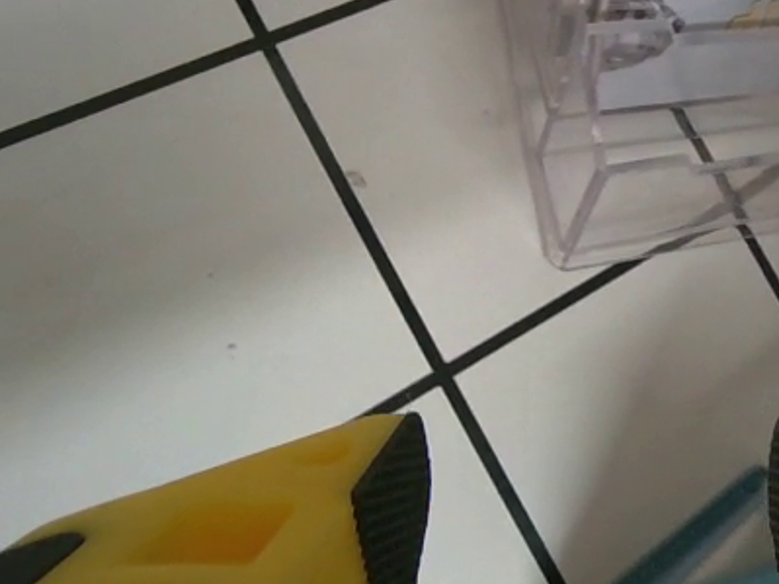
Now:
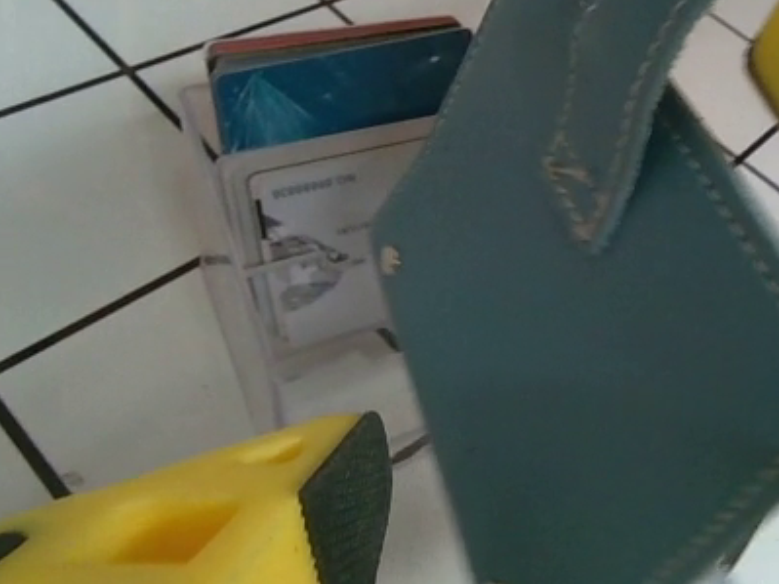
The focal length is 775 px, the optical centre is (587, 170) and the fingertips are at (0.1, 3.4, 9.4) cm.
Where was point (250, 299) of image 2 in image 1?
[556, 35]
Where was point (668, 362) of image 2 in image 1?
out of view
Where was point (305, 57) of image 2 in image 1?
out of view
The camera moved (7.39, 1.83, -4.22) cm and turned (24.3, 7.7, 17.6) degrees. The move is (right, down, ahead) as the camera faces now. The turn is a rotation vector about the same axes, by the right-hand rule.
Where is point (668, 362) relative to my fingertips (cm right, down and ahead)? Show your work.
In image 1: out of view, so can't triangulate
Depth ~ 9.2 cm
Right of the camera = (x - centre x) * depth / focal length = (668 - 587) * 9.2 / 775 = 1.0 cm
Down from the camera = (y - centre y) * depth / focal length = (362 - 170) * 9.2 / 775 = 2.3 cm
Offset = (right, down, depth) - fingertips = (1.0, 2.3, 9.2) - (0.1, 3.4, 9.4) = (0.9, -1.1, -0.2) cm
Is that point where the fingertips would close? maybe
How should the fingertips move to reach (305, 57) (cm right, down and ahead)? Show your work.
In image 1: out of view, so can't triangulate
Depth ~ 23.8 cm
Right of the camera = (x - centre x) * depth / focal length = (305 - 587) * 23.8 / 775 = -8.7 cm
Down from the camera = (y - centre y) * depth / focal length = (57 - 170) * 23.8 / 775 = -3.5 cm
Offset = (right, down, depth) - fingertips = (-8.7, -3.5, 23.8) - (0.1, 3.4, 9.4) = (-8.8, -6.9, 14.4) cm
Is that point where the fingertips would close? no
